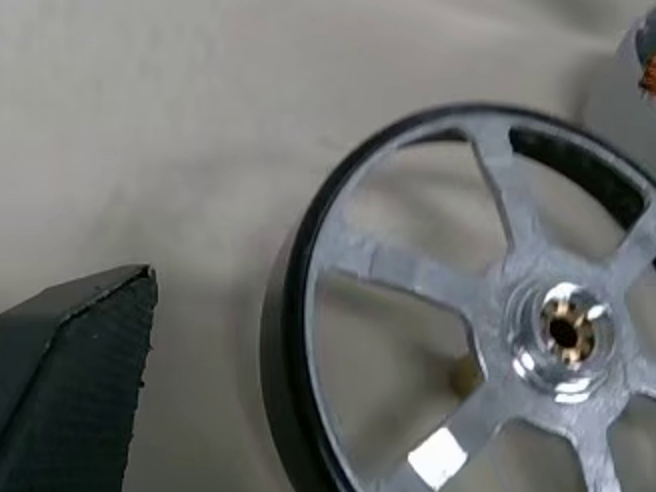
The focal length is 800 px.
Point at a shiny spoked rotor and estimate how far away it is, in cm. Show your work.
Pixel: (561, 353)
Edges: (268, 411), (650, 356)
Span in pixels = sqrt((650 - 268)^2 + (411 - 356)^2) = 386 px
Real span: about 6.1 cm
Distance = focal length * real span / span in pixels = 800 * 6.1 / 386 = 12.6 cm
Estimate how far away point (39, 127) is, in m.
0.150
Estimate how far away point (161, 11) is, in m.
0.182
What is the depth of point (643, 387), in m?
0.123
